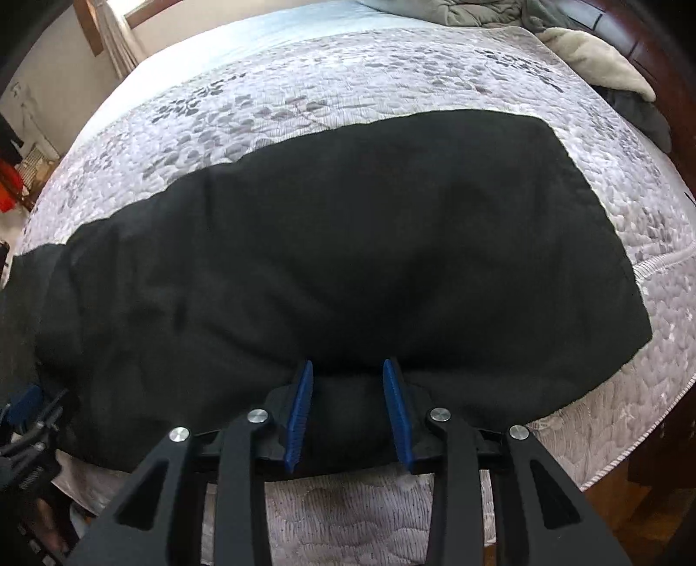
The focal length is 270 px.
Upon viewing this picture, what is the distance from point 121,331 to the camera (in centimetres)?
11.3

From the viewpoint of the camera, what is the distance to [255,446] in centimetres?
6.6

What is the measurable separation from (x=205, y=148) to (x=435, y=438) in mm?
282

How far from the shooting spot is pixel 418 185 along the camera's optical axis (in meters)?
0.12

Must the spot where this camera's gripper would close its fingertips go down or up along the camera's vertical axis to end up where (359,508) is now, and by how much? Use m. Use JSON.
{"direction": "down", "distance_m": 0.068}

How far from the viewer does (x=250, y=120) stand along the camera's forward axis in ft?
0.70

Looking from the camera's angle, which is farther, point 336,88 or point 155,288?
point 336,88

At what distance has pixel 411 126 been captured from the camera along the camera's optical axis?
0.447ft

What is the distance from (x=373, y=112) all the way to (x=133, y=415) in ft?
0.92

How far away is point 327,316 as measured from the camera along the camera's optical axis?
11.6cm

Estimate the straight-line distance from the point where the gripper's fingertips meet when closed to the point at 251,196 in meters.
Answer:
0.11

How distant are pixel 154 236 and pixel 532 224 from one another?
21.3 centimetres

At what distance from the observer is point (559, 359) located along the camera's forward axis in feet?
0.34

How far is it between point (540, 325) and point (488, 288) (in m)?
0.04

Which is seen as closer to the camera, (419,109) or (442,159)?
(442,159)

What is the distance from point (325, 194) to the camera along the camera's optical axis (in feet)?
0.41

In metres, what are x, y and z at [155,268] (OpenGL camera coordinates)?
(-0.109, 0.016, -0.121)

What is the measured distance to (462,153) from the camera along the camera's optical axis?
12.5cm

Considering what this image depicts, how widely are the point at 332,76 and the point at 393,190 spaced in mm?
246

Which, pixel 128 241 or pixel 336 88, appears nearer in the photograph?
pixel 128 241

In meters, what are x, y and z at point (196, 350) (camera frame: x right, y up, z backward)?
(-0.072, -0.025, -0.111)

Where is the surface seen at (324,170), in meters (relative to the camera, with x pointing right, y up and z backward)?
(-0.012, 0.067, -0.130)

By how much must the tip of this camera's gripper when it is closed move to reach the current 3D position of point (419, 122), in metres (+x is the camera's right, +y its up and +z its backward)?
(0.043, 0.146, -0.008)

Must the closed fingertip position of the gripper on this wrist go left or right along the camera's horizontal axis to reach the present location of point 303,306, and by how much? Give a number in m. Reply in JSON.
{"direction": "left", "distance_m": 0.021}

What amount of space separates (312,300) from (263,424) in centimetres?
5.9
